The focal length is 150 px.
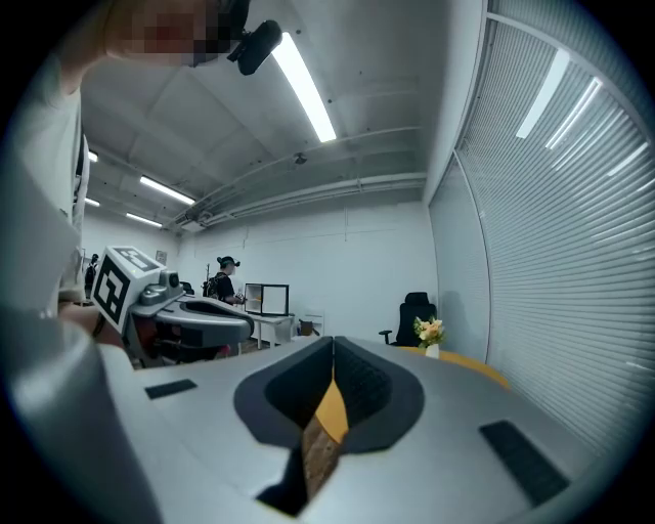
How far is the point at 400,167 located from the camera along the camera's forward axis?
2.346 meters

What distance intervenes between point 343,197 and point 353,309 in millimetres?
2043

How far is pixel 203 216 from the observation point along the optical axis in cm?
352.5

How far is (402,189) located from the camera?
96.80 inches

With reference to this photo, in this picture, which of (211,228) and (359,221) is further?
(211,228)

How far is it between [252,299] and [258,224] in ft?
6.287

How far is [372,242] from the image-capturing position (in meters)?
2.469

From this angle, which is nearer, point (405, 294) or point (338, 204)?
point (405, 294)

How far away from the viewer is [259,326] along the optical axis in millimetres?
2555

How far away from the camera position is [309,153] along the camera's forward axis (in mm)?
2460

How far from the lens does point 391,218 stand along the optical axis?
2430 mm

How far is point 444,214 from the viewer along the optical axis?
1.487 metres

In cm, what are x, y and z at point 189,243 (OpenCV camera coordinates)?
(-524.4, -65.5, 454.2)

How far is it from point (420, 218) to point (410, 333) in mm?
1761

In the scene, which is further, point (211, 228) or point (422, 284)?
point (211, 228)

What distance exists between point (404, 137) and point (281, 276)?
3.341 metres

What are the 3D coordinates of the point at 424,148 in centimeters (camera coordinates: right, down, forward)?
(132.5, -159.0, 171.1)

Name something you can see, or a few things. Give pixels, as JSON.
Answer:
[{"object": "ceiling strip lamps", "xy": [305, 80]}]
